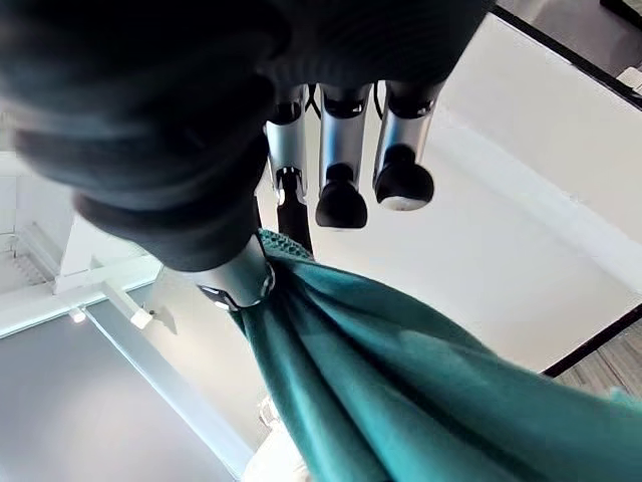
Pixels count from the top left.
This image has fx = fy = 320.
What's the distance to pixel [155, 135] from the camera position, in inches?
It's 2.2 in away.
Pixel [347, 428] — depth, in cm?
Close to 10.5 cm.
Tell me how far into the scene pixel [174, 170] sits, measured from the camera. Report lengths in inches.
Roughly 2.5 in from the viewpoint.
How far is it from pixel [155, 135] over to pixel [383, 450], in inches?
Close to 4.0 in.
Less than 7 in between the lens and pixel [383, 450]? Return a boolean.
true
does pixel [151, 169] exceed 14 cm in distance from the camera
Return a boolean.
false
